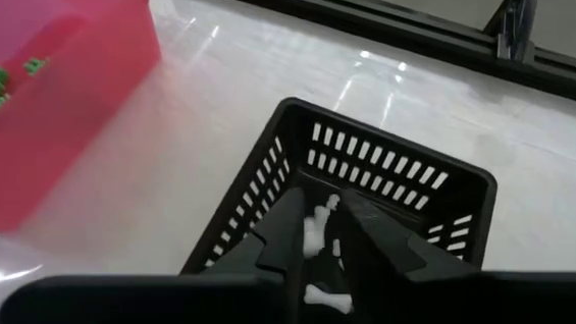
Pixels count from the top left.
1. Report the depth value at the small white bone-shaped trinket @ (321,220). [cm] No need to be exact.
20 centimeters
2. Find the depth of the spot at (91,72). [cm] No need to be exact.
20 centimeters
3. between the spot at (83,209) and the spot at (201,35) which is further from camera
the spot at (201,35)
